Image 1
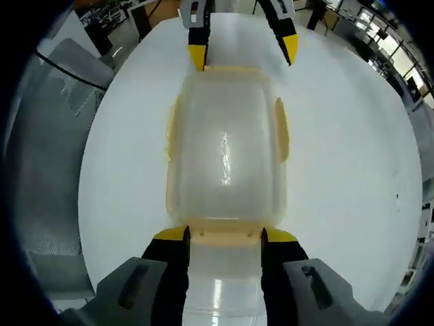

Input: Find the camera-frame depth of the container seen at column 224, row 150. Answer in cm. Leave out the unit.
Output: 13.9
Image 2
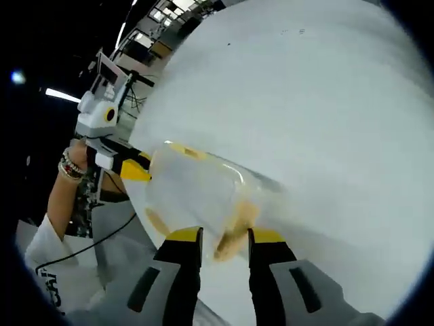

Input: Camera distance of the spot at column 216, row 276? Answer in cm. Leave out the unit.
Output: 18.2
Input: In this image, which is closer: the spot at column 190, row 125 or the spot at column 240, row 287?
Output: spot at column 240, row 287
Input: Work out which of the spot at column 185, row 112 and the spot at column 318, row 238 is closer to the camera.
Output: spot at column 318, row 238
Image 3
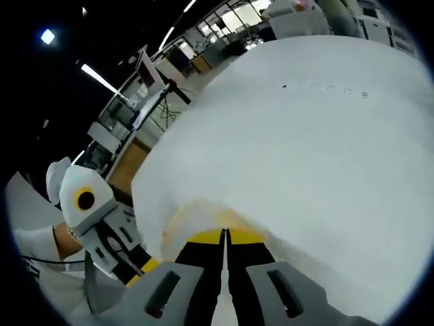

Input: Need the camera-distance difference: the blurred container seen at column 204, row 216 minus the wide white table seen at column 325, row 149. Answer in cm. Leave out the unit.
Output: 7.6
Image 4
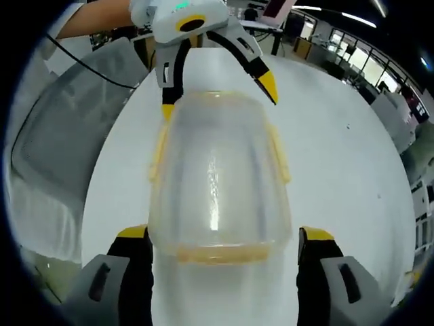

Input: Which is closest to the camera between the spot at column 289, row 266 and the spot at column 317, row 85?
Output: spot at column 289, row 266
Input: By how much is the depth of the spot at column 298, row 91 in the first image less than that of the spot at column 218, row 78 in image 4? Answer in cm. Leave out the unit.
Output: 16.8
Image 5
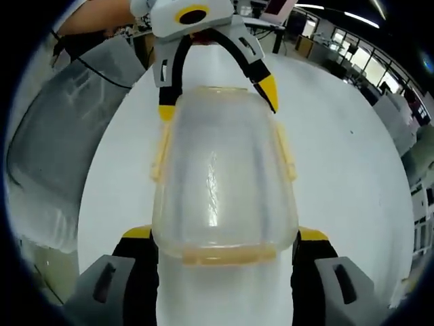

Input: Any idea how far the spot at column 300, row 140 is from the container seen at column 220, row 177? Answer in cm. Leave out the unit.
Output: 19.3
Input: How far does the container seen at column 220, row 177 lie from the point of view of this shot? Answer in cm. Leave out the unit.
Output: 10.6
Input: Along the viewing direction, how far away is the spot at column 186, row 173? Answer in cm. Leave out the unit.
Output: 10.5
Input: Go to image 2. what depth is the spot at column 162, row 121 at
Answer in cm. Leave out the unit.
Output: 39.9
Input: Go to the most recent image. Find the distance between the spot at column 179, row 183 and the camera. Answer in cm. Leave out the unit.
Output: 10.0
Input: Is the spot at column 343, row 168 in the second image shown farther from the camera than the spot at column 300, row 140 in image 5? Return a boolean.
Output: False
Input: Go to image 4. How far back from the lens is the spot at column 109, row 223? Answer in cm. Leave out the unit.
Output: 14.2
